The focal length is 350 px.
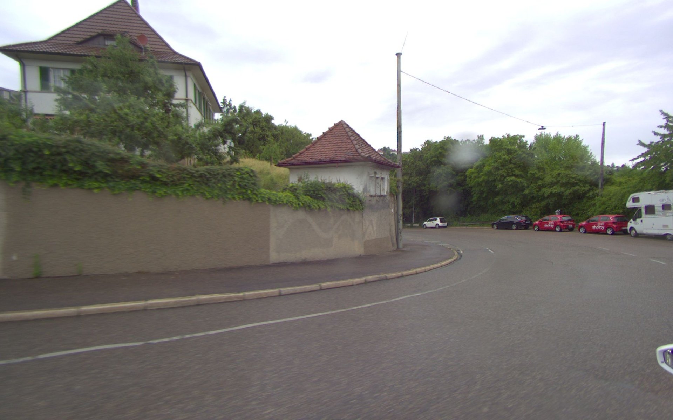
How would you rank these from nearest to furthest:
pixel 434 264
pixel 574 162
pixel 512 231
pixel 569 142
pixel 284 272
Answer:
pixel 284 272 < pixel 434 264 < pixel 512 231 < pixel 574 162 < pixel 569 142

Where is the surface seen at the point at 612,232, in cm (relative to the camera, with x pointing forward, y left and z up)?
(2564, -2029, -146)

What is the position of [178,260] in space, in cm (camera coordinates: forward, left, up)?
(819, 381, -109)

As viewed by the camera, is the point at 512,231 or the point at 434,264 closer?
the point at 434,264

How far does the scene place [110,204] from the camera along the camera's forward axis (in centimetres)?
736

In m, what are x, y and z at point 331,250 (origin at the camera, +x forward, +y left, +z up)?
(12.41, 0.27, -1.33)

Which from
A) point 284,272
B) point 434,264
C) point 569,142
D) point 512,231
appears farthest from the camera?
point 569,142

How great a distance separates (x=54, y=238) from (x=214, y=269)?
3.26 m

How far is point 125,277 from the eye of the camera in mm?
7217

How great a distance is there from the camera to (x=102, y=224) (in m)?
7.30

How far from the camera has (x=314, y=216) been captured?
1166 cm

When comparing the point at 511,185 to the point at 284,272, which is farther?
the point at 511,185

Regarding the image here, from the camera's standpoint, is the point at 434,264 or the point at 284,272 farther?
the point at 434,264

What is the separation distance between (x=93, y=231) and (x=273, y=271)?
3.98 metres

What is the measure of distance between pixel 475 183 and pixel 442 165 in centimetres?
523

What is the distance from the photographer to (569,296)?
7.10 m

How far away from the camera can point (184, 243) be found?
27.3 feet

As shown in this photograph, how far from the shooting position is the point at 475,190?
4751cm

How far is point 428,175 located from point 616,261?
40.3 meters

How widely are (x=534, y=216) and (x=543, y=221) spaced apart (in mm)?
6145

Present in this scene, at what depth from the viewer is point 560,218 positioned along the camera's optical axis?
3125 cm

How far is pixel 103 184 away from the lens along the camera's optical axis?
728 cm

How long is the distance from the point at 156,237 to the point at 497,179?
139 feet
